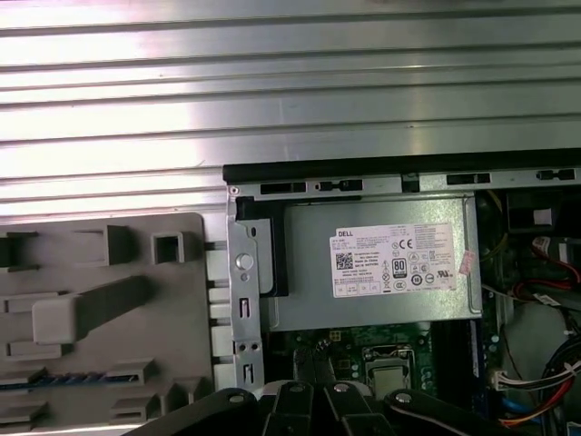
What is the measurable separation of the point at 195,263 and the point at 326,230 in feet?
0.639

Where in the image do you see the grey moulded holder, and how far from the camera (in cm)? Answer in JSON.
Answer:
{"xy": [110, 310], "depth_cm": 29.3}

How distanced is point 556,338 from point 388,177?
31.2 centimetres

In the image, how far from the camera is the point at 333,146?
1.255 feet

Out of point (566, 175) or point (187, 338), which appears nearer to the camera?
point (566, 175)

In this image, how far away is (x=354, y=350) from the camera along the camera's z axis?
0.358 metres

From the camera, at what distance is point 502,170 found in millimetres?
216

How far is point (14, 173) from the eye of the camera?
0.377 m

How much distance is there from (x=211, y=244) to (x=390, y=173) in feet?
0.730

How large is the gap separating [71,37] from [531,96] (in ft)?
1.645

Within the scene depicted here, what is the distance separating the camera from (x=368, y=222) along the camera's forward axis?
22.2cm

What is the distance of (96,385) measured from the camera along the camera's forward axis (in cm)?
36.3

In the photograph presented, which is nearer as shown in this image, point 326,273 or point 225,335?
point 326,273

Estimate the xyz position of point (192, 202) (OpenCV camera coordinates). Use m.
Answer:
(-0.102, -0.022, 0.378)

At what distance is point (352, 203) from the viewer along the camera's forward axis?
22.2 centimetres

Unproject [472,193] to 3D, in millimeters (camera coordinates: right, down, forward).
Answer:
(115, -18, 224)

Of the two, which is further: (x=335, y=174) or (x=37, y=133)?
(x=37, y=133)

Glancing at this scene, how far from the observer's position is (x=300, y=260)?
0.221 meters
